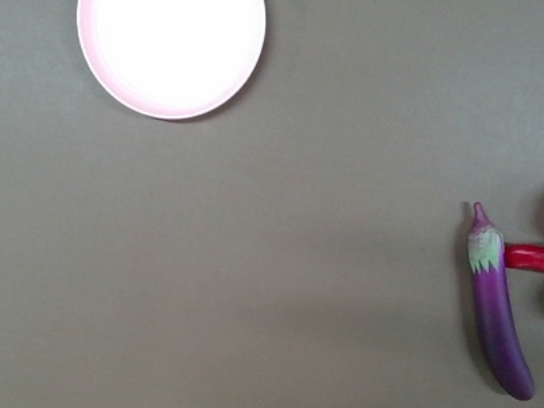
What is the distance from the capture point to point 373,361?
25.16 inches

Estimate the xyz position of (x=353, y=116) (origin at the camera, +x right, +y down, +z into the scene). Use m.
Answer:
(0.090, -0.096, 0.603)

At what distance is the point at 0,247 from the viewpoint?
59.9cm

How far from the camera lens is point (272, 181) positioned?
1.990 ft

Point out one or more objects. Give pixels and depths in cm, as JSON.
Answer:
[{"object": "purple eggplant", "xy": [502, 323], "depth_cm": 60.3}, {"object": "empty pink plate", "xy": [171, 20], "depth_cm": 57.3}]

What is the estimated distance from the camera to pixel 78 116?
58.7 cm

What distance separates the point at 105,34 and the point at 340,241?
1.137 ft

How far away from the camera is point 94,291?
611 mm

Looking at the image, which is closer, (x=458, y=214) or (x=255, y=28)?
(x=255, y=28)

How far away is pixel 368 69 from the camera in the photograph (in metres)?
0.60

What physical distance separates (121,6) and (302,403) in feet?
1.67

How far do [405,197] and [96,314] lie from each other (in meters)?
0.40

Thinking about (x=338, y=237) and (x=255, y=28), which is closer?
(x=255, y=28)

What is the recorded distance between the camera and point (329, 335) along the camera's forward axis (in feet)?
2.07

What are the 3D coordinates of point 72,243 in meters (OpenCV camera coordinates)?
(-0.237, 0.046, 0.603)

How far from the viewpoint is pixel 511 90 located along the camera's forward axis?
60.9 cm

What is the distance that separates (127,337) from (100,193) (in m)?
0.18
